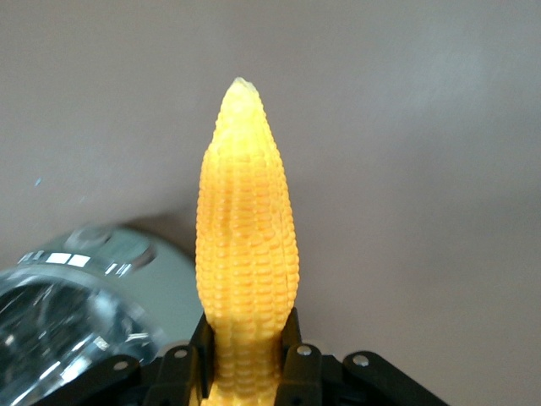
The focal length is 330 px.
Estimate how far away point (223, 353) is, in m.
0.139
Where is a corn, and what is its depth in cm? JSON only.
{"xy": [247, 254], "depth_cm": 13.9}
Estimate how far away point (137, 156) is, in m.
0.387
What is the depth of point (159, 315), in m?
0.283
